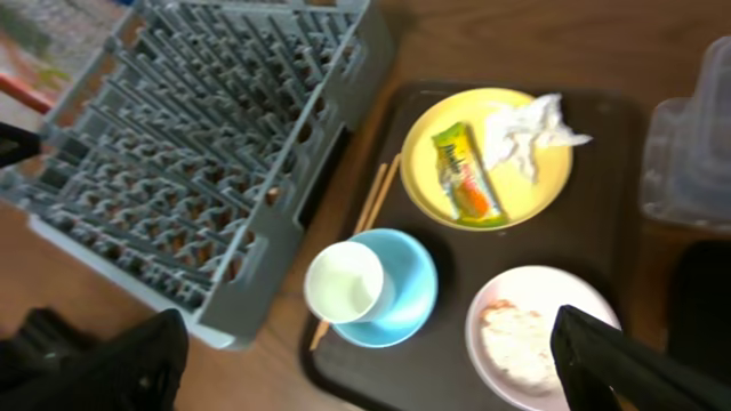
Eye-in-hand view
which one's farther from the fingertips, the plate seen at (527, 198) or the white bowl seen at (539, 287)?
[A] the plate
[B] the white bowl
A

Which is farther from the tips of the gripper's fingers, the white napkin seen at (529, 125) or the white cup?
[A] the white napkin
[B] the white cup
A

